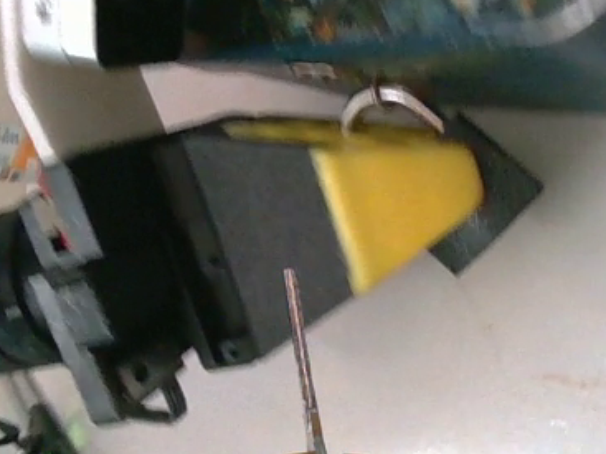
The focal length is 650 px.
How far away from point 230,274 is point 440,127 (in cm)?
6.3

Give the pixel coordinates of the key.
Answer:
(303, 357)

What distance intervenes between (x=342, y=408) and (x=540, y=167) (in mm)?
119

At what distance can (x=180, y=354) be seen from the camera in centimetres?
17.7

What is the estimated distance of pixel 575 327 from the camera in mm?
170

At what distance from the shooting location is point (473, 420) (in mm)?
195

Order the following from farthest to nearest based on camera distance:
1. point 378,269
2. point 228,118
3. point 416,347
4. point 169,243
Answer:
1. point 416,347
2. point 228,118
3. point 169,243
4. point 378,269

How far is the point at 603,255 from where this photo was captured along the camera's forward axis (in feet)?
0.54

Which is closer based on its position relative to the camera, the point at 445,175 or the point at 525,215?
the point at 445,175

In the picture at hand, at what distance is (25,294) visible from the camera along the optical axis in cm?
19.1

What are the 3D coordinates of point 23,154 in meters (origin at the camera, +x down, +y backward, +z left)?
(-0.064, -0.580, 0.247)

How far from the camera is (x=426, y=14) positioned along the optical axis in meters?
0.12

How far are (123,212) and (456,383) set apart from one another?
0.12 metres

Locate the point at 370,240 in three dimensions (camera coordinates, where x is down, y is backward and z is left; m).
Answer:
(0.003, -0.147, -0.015)

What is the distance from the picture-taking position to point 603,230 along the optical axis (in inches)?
6.53

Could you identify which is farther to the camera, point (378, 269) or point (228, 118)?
point (228, 118)

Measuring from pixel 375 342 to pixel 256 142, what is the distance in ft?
0.36

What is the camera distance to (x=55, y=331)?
156 mm
